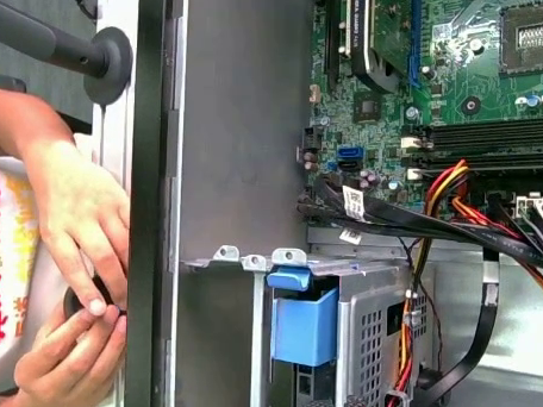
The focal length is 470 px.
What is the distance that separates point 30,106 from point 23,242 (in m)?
0.207

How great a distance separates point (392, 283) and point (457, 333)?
0.306ft

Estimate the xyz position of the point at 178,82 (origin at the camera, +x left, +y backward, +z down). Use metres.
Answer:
(0.044, -0.229, -0.057)

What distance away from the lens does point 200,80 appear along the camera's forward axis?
0.253 meters

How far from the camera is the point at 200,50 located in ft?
0.824

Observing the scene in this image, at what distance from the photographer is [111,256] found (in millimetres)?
442

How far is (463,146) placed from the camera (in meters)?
0.289

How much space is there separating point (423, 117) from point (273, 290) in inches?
6.86

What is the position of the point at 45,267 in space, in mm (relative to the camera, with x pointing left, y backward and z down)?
(330, -711, 94)

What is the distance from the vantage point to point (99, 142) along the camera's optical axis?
53.5 centimetres

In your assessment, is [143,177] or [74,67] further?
[74,67]

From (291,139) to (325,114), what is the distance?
35 mm

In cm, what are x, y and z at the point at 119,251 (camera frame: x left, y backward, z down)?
(14.1, -44.9, 4.5)

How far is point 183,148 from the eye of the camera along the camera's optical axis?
0.744ft

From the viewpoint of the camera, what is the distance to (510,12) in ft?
0.928

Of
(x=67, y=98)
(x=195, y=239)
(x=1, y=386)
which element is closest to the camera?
(x=195, y=239)

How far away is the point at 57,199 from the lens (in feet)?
1.548

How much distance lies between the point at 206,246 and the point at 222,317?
47 millimetres

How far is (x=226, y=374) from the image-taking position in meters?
0.282

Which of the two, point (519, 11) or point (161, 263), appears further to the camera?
point (519, 11)

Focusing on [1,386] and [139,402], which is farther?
[1,386]

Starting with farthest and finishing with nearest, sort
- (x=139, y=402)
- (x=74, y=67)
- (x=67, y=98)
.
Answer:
(x=67, y=98) > (x=74, y=67) > (x=139, y=402)

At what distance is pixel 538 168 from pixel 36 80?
87.77 inches
